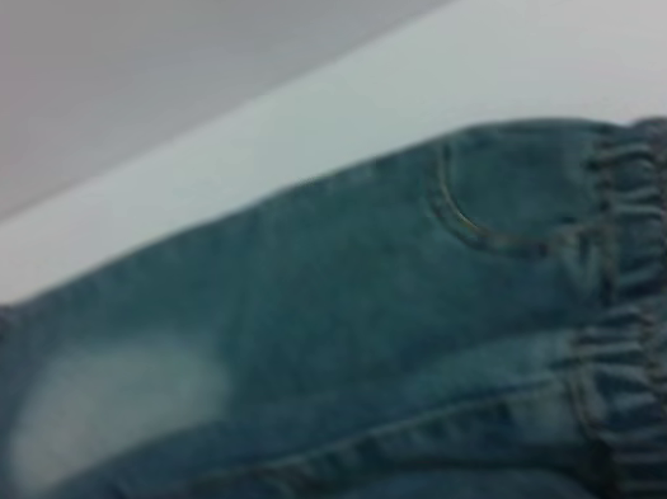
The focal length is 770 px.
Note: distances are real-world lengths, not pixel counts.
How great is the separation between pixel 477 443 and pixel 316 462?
0.228 feet

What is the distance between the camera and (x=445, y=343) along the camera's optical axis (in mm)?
315

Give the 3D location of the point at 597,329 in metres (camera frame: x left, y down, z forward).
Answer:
(-0.086, 0.026, 0.251)

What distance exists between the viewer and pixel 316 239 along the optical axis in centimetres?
38.9

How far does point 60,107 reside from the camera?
1.630 feet

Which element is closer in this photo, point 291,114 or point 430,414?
point 430,414

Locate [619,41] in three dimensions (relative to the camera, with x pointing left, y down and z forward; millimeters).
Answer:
(-129, -94, 346)

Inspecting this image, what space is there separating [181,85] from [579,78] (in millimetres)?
248

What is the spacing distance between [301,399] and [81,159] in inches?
11.46

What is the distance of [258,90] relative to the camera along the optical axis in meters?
0.49

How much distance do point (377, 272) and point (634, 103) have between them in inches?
5.20

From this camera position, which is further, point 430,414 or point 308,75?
point 308,75

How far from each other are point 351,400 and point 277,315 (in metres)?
0.09

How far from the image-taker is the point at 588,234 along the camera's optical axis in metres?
0.29

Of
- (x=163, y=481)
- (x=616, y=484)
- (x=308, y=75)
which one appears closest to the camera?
(x=616, y=484)

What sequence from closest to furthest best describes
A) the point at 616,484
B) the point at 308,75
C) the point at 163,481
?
the point at 616,484, the point at 163,481, the point at 308,75

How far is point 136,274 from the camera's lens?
18.31 inches

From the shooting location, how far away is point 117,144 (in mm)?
532

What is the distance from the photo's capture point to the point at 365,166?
39.5cm

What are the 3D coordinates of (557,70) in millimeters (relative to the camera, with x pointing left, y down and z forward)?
(-104, -84, 358)

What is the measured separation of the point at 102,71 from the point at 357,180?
0.19 metres

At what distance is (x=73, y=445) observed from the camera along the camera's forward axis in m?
0.42

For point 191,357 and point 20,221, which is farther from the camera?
point 20,221
